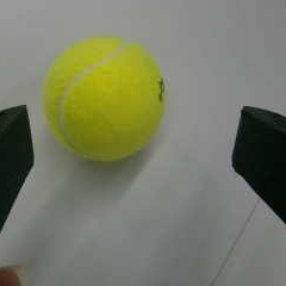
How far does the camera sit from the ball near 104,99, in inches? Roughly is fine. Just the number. 4
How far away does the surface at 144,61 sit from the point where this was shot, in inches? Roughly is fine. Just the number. 5
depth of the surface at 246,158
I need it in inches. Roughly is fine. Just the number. 4
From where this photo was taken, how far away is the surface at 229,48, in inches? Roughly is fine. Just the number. 9
